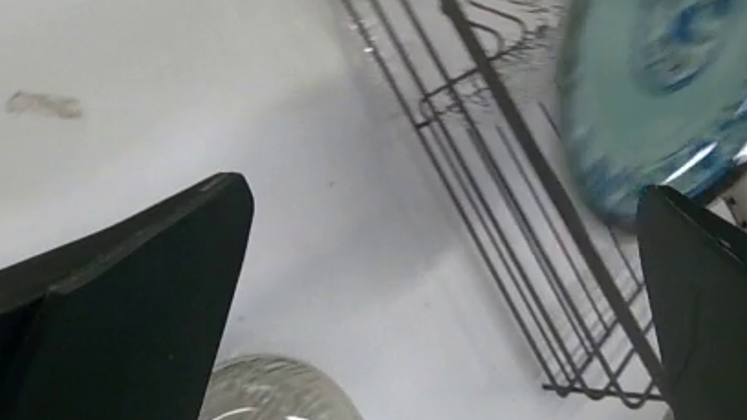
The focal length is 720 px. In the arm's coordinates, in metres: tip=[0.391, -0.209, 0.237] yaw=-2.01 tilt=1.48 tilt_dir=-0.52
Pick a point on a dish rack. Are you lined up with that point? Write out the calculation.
Dish rack: at (445, 8)
Going straight down, the gripper lands at: (81, 368)
Offset right in the image ≈ 0.098 m
Offset up in the image ≈ 0.182 m
Image right, in the arm's axes = (cos(yaw), sin(yaw)) = (cos(-2.01), sin(-2.01)) = (-0.425, -0.905)
Image up, in the arm's axes = (-sin(yaw), cos(yaw)) = (0.905, -0.425)
Move = offset right × image right + offset up × image up = 0.098 × (-0.425, -0.905) + 0.182 × (0.905, -0.425) = (0.123, -0.166) m
New position = tip + move = (0.391, -0.209) + (0.123, -0.166) = (0.514, -0.375) m
Distance to move = √(0.123² + (-0.166)²) = 0.207 m
Lined up (within 0.02 m)? 0.207 ≥ 0.02, so no
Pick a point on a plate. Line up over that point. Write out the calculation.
Plate: at (685, 57)
Going straight down, the gripper lands at: (81, 368)
Offset right in the image ≈ 0.098 m
Offset up in the image ≈ 0.080 m
Image right, in the arm's axes = (cos(yaw), sin(yaw)) = (cos(-2.01), sin(-2.01)) = (-0.425, -0.905)
Image up, in the arm's axes = (-sin(yaw), cos(yaw)) = (0.905, -0.425)
Move = offset right × image right + offset up × image up = 0.098 × (-0.425, -0.905) + 0.080 × (0.905, -0.425) = (0.031, -0.123) m
New position = tip + move = (0.391, -0.209) + (0.031, -0.123) = (0.422, -0.332) m
Distance to move = √(0.031² + (-0.123)²) = 0.127 m
Lined up before moving (within 0.02 m)? 0.127 ≥ 0.02, so no
